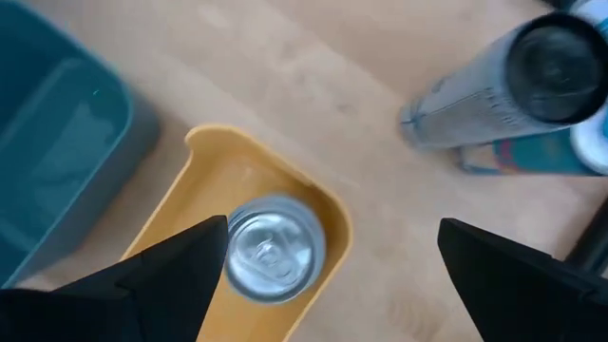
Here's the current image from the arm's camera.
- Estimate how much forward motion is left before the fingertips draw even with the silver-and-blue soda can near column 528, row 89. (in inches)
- 2.4 in ahead.
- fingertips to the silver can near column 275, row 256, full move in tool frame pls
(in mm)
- The fingertips will meet the silver can near column 275, row 256 after a gripper-frame move of 27 mm to the left, 48 mm down and 49 mm forward.
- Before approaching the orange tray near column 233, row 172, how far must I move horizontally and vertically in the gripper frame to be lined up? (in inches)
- To line the gripper up with the orange tray near column 233, row 172 in its own frame, it should move 3.1 in to the left and 1.8 in down.
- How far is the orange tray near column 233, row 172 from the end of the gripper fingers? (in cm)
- Close to 20.0 cm.
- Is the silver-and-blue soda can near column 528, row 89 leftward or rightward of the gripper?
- Right, I think.
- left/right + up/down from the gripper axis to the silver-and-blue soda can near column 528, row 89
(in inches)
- Move the gripper 4.0 in to the right and 1.6 in up.
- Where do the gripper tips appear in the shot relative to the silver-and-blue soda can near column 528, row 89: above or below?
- The gripper tips appear below the silver-and-blue soda can near column 528, row 89 in the shot.
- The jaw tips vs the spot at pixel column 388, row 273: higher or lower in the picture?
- The jaw tips are higher in the picture.
